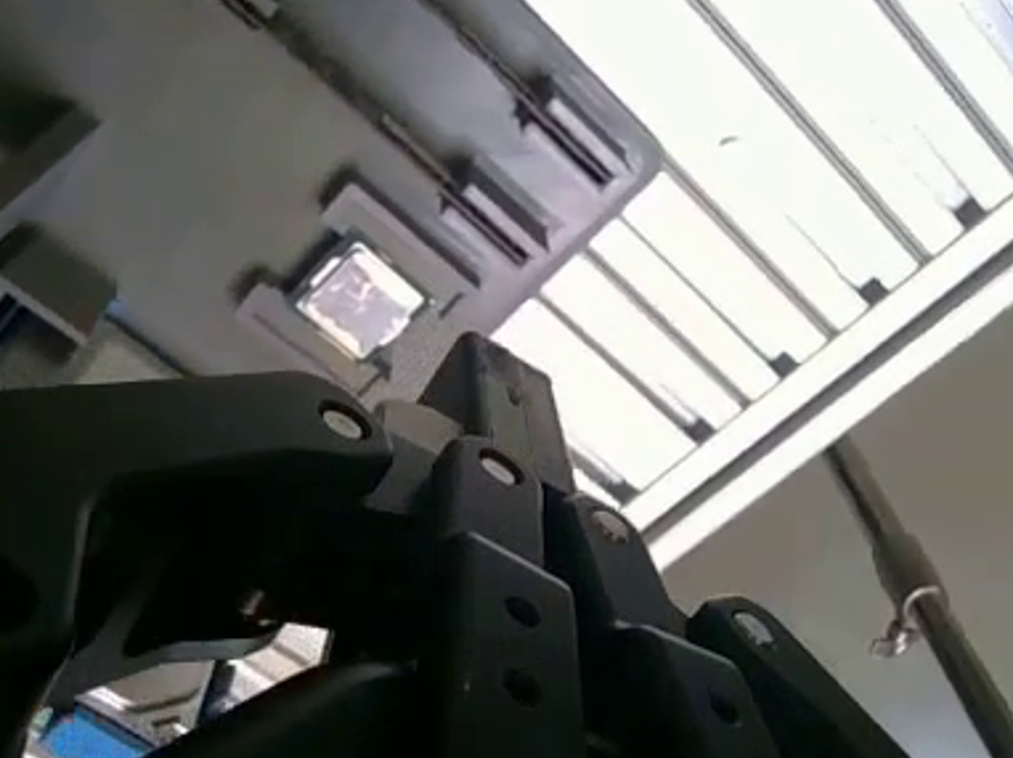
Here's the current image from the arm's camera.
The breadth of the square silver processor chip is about 3.5 cm.
